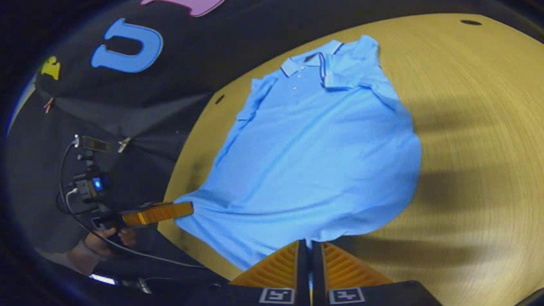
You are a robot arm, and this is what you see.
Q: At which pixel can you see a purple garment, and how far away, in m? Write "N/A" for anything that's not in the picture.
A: N/A
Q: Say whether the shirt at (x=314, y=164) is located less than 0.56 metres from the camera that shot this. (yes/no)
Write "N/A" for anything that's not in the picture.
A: yes
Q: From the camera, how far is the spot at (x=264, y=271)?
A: 0.092 metres
